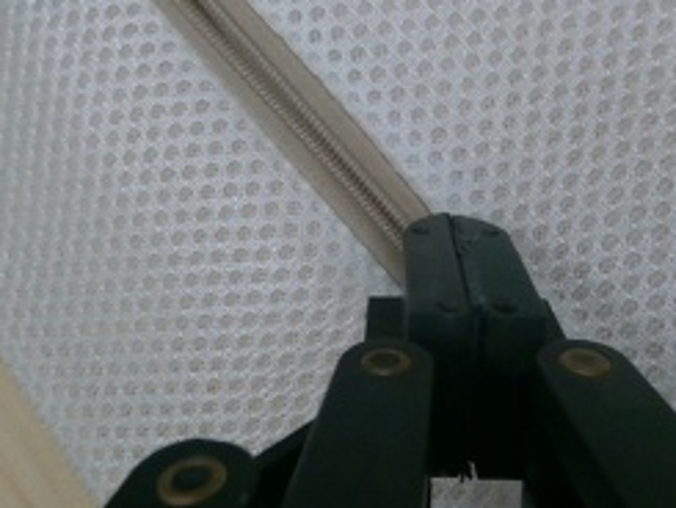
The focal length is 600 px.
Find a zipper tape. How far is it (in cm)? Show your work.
Position in the image: (271, 67)
Endpoints: (233, 92), (287, 45)
Size in pixels = sqrt((287 - 233)^2 + (92 - 45)^2) = 72 px
True size ≈ 1.5 cm
Distance from the camera = focal length * true size / size in pixels = 600 * 1.5 / 72 = 12.5 cm
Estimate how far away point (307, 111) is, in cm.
12.0
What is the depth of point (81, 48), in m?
0.131
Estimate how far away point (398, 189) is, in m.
0.116
